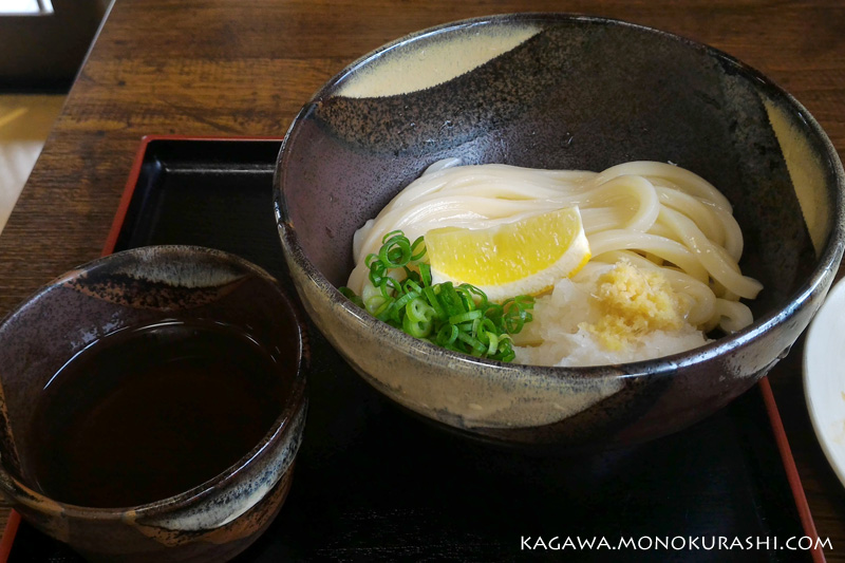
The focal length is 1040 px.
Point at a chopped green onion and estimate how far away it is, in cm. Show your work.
Location: (437, 302)
Edges: (365, 264), (511, 340)
Span in the image = sqrt((511 - 365)^2 + (340 - 264)^2) = 165 px
Actual span ≈ 4.9 cm
Distance from the camera = focal length * actual span / span in the image = 1040 * 4.9 / 165 = 30.9 cm
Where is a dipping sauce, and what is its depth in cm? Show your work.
Location: (153, 412)
Edges: (29, 467), (295, 357)
Span in the image = sqrt((295 - 29)^2 + (467 - 357)^2) = 288 px
Actual span ≈ 8.7 cm
Distance from the camera = focal length * actual span / span in the image = 1040 * 8.7 / 288 = 31.4 cm
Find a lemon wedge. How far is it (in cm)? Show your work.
Location: (511, 254)
Edges: (431, 262), (587, 245)
Span in the image = sqrt((587 - 431)^2 + (262 - 245)^2) = 157 px
Actual span ≈ 4.9 cm
Distance from the camera = focal length * actual span / span in the image = 1040 * 4.9 / 157 = 32.5 cm
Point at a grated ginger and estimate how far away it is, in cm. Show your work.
Location: (635, 305)
Edges: (579, 325), (682, 296)
Span in the image = sqrt((682 - 579)^2 + (325 - 296)^2) = 107 px
Actual span ≈ 3.2 cm
Distance from the camera = focal length * actual span / span in the image = 1040 * 3.2 / 107 = 31.1 cm
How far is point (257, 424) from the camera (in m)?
0.311
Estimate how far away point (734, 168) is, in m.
0.359
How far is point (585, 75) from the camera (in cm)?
38.0
